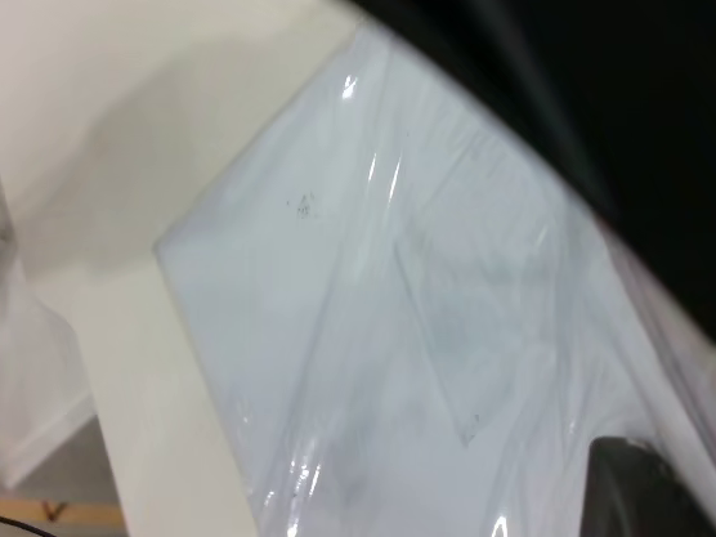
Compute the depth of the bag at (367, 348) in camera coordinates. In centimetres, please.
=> Depth: 30.8 cm.
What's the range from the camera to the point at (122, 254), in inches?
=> The camera is 16.3 in from the point at (122, 254).
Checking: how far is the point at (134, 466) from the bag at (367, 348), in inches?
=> Straight line: 5.3 in.
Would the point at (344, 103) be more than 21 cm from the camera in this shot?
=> yep
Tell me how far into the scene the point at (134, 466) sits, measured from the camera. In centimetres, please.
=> About 36.3 cm.
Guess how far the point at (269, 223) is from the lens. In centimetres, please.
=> It's 35.8 cm away.
